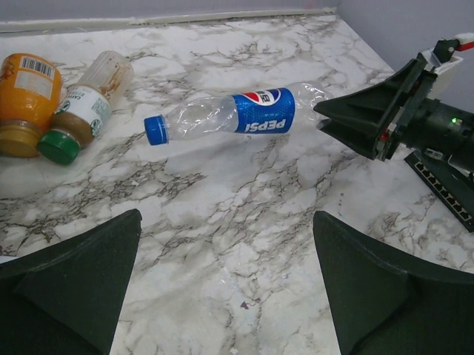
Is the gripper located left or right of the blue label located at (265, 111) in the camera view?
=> Left
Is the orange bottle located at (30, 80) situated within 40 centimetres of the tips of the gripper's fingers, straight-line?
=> Yes
